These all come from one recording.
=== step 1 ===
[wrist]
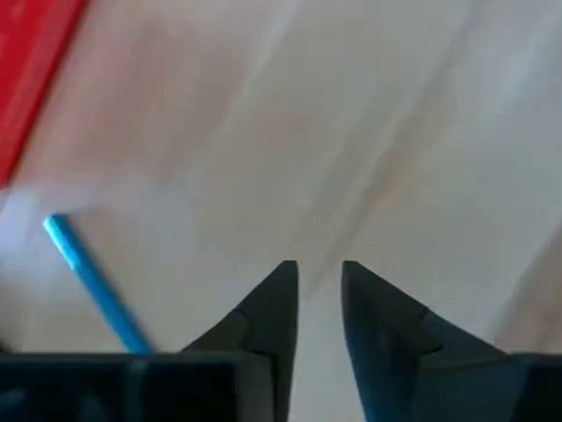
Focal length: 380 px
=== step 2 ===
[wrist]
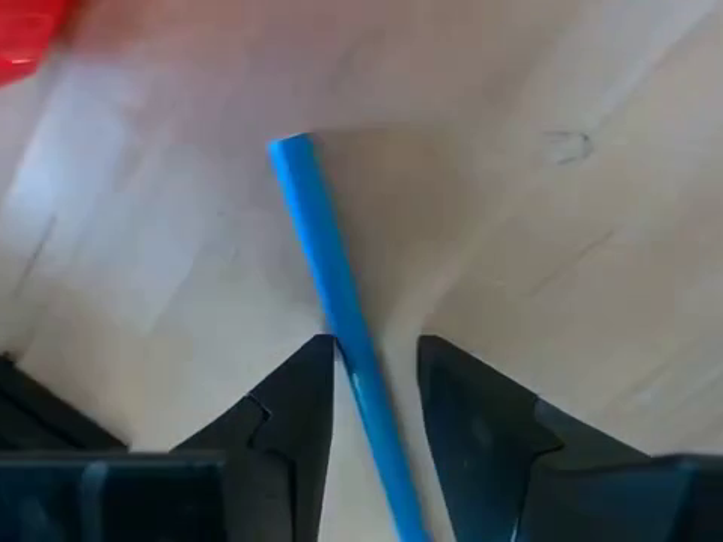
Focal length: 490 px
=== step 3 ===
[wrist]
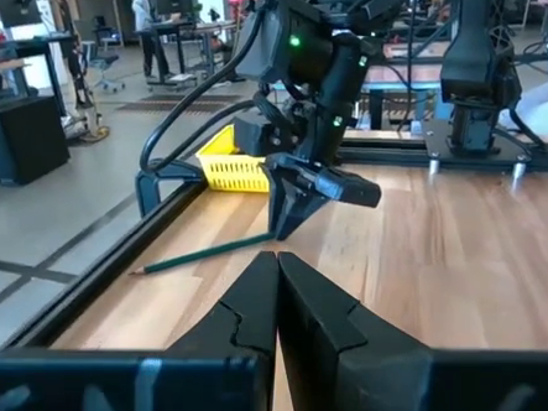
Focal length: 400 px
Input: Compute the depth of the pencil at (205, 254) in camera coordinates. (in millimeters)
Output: approximately 417 mm
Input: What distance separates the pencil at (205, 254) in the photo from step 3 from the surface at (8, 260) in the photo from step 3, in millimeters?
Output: approximately 2066 mm
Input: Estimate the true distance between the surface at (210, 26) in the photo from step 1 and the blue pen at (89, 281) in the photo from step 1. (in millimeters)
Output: approximately 134 mm
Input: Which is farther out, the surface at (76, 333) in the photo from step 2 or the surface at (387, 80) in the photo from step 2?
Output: the surface at (76, 333) in the photo from step 2
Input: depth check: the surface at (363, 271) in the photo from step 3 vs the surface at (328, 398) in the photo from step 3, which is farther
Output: the surface at (363, 271) in the photo from step 3
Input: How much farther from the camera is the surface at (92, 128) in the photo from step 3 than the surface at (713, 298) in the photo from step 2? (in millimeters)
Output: 3903 mm
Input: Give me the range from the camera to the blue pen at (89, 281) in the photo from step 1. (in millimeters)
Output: approximately 189 mm
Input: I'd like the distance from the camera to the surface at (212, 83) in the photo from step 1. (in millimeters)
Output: approximately 169 mm
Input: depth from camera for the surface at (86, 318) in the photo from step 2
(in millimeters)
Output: approximately 116 mm
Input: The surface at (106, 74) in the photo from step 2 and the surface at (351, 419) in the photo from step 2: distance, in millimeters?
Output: approximately 92 mm
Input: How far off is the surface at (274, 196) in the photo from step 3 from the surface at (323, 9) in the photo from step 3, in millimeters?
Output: approximately 180 mm
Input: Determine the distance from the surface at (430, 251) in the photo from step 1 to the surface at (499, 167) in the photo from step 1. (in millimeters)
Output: approximately 42 mm
